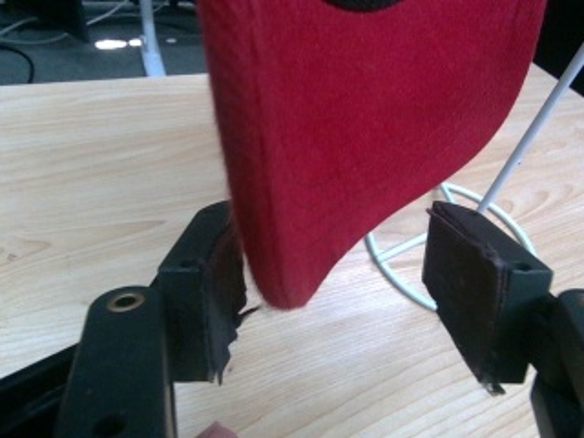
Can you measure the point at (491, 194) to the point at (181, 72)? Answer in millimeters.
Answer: roughly 1497 millimeters
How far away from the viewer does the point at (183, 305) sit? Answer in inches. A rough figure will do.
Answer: roughly 3 inches
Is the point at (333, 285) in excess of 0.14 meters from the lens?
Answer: yes
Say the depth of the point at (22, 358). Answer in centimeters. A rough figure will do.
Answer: roughly 21 centimeters
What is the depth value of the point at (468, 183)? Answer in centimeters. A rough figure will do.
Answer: roughly 36 centimeters
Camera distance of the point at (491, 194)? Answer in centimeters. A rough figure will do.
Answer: roughly 26 centimeters
